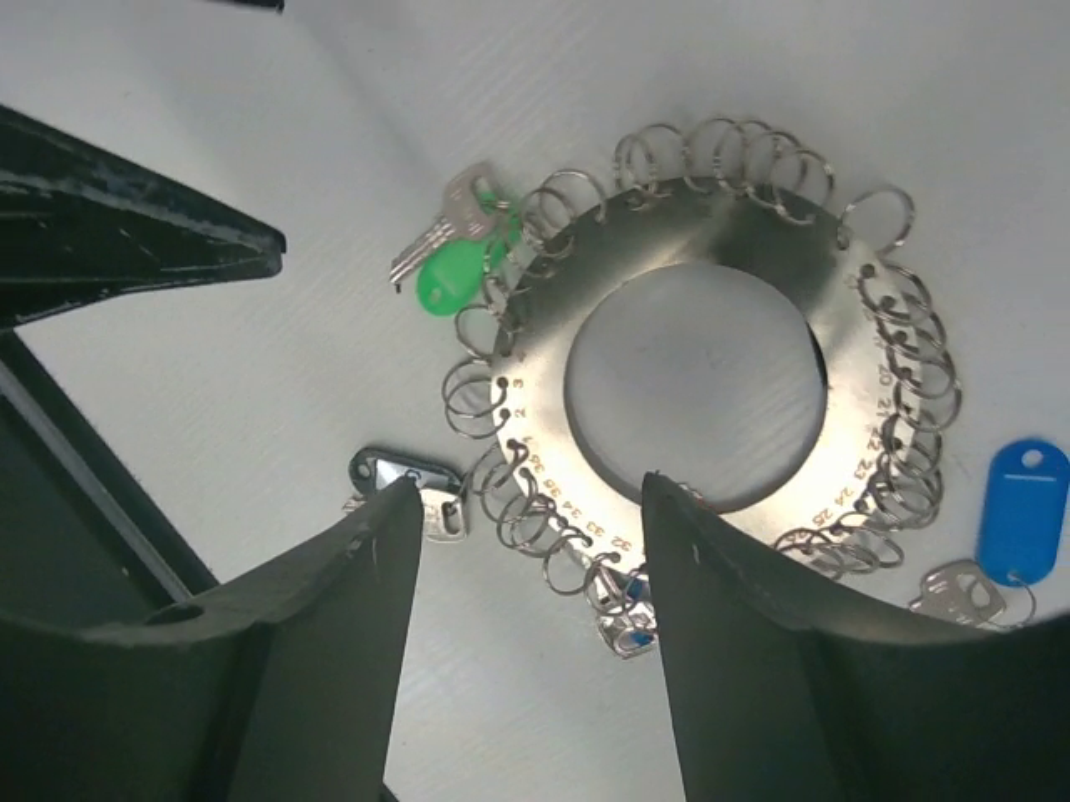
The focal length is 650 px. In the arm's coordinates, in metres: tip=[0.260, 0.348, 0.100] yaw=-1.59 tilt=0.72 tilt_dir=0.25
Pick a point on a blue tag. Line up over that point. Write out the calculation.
Blue tag: at (1030, 468)
Spot straight below the gripper: (588, 413)
Error right in the image ≈ 0.139 m
Error up in the image ≈ -0.011 m
Image right, in the arm's axes = (cos(yaw), sin(yaw)) = (cos(-1.59), sin(-1.59)) = (-0.019, -1.000)
Image up, in the arm's axes = (-sin(yaw), cos(yaw)) = (1.000, -0.019)
Move = error right × image right + error up × image up = 0.139 × (-0.019, -1.000) + (-0.011) × (1.000, -0.019) = (-0.014, -0.139) m
Target = tip + move = (0.260, 0.348) + (-0.014, -0.139) = (0.246, 0.209) m
Length of the move = √((-0.014)² + (-0.139)²) = 0.140 m
Lined up to begin with (within 0.02 m)? 0.140 ≥ 0.02, so no
